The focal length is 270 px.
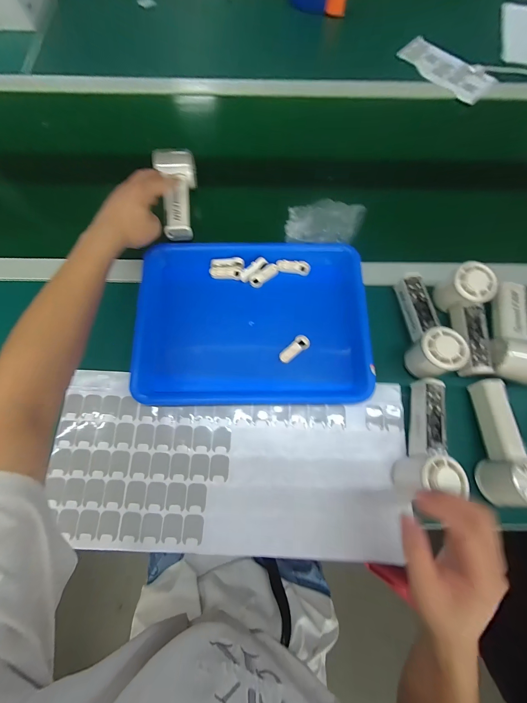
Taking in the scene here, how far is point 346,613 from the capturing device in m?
0.546

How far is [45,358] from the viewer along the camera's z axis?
25.6 centimetres

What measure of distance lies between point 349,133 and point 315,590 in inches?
42.58

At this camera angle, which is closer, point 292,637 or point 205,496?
point 205,496

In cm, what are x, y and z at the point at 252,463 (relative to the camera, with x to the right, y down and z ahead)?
(-1.5, 15.3, 36.1)

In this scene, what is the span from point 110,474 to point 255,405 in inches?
8.41

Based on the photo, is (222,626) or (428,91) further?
(428,91)

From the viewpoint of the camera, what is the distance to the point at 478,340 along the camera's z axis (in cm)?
38.9

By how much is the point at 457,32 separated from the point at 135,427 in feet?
3.600

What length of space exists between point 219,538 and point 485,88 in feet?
3.133

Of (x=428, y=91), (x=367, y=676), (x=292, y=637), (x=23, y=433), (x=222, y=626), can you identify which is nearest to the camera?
(x=23, y=433)

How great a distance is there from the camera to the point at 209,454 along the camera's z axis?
360mm

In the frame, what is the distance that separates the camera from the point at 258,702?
22.5 cm

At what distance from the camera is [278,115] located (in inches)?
34.14

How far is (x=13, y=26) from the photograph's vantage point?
0.628 metres

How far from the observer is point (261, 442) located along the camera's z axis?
37.0 centimetres

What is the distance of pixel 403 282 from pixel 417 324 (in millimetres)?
69

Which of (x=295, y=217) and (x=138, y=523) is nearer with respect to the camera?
(x=138, y=523)

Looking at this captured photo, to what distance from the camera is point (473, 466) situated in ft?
1.209

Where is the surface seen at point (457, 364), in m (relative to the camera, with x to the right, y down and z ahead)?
(0.244, 0.019, 0.352)

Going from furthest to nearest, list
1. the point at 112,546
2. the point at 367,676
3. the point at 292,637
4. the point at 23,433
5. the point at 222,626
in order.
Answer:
the point at 367,676
the point at 292,637
the point at 112,546
the point at 222,626
the point at 23,433

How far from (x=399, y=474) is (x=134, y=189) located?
0.503 metres

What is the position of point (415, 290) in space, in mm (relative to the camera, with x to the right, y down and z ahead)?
(222, -87, 415)
